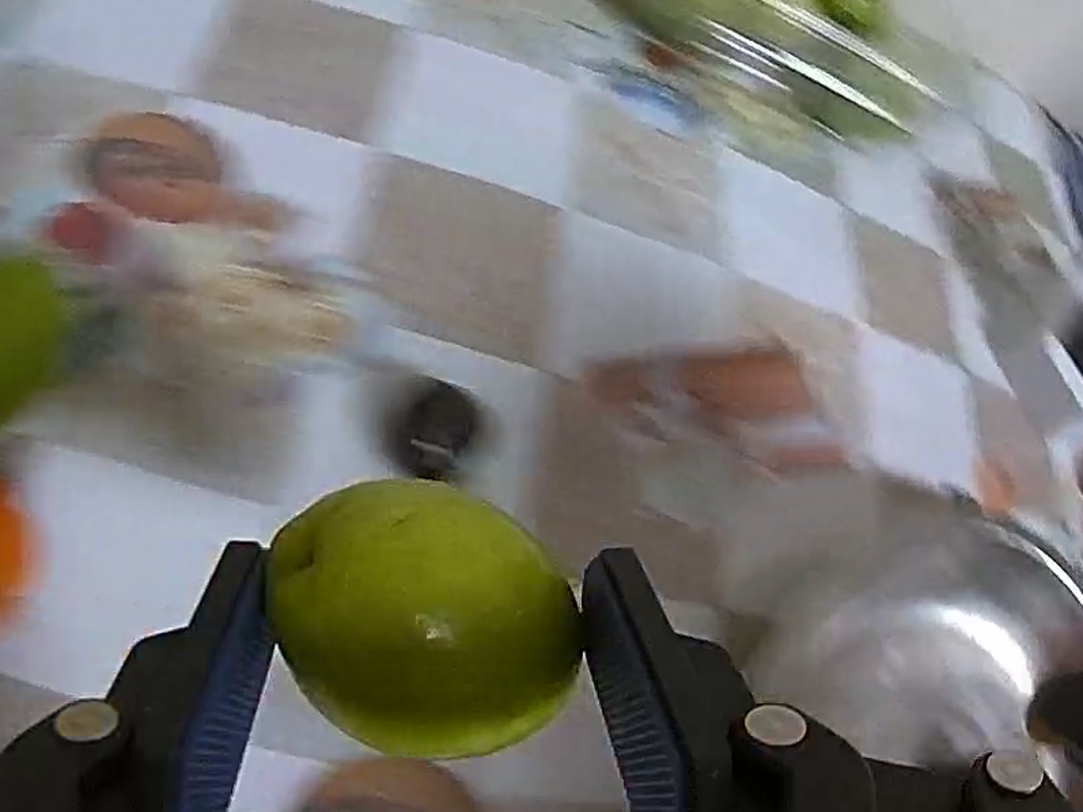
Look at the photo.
**Question:** At a 2 centimetres opening, is the green apple at (x=425, y=619) narrow enough for the gripper fingers?
**Answer:** No

**Question:** which direction in depth does the green apple at (x=425, y=619) travel to get to the dark fruit at (x=436, y=422): farther from the camera or closer to it?
**Answer:** farther

**Question:** Is the checked cloth at (x=473, y=230) closer to the camera than the green apple at (x=425, y=619)? Answer closer if so, farther if not.
**Answer:** farther

**Question:** Should the green apple at (x=425, y=619) go down or up in the frame in order to reach the checked cloth at (x=473, y=230)?
**Answer:** up

